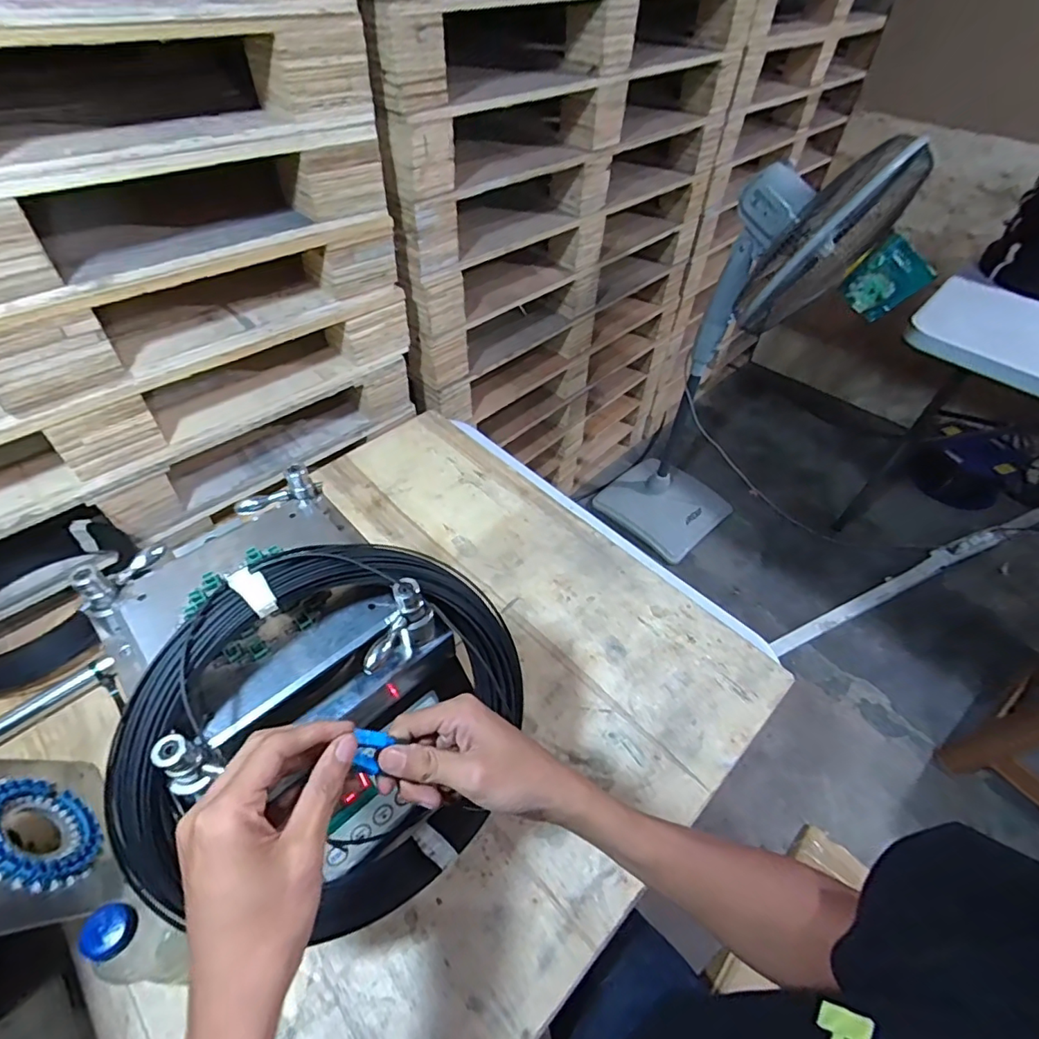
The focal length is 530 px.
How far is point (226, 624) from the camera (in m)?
0.384
